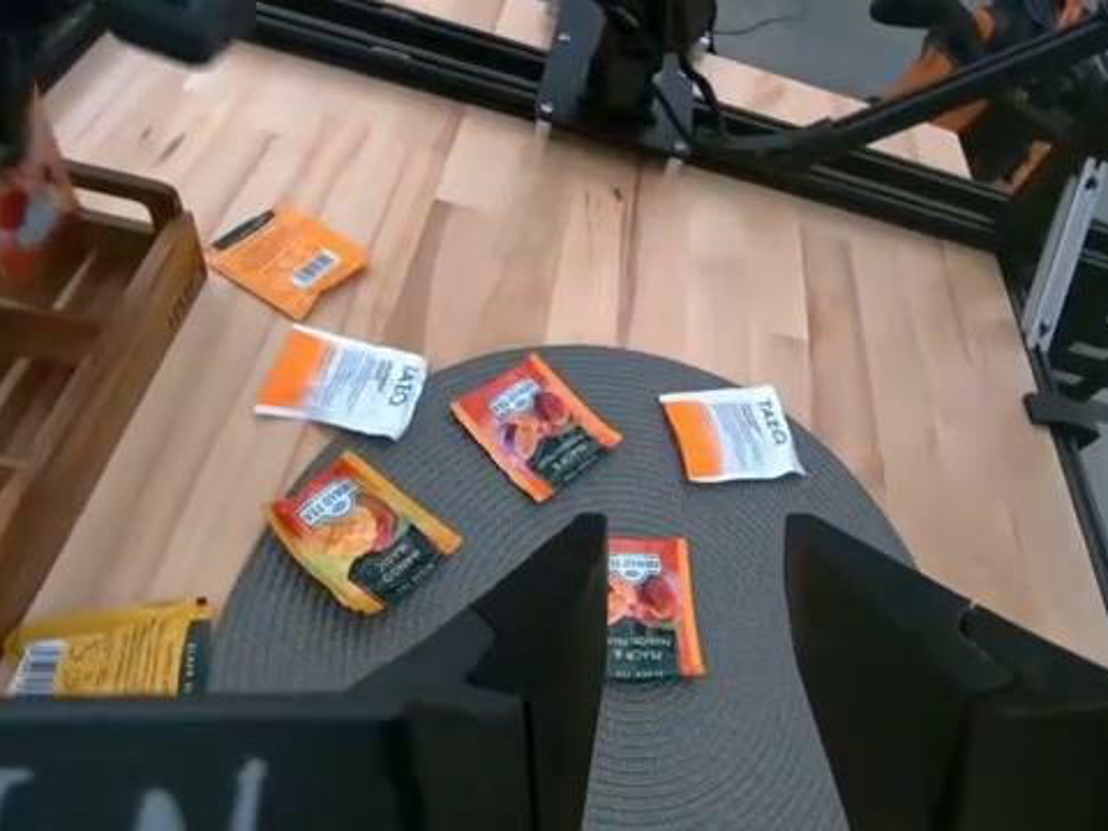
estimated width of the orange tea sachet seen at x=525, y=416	73 mm.
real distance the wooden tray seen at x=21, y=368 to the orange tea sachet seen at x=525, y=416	247 mm.
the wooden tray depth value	361 mm.
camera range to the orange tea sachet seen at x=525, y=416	427 mm.
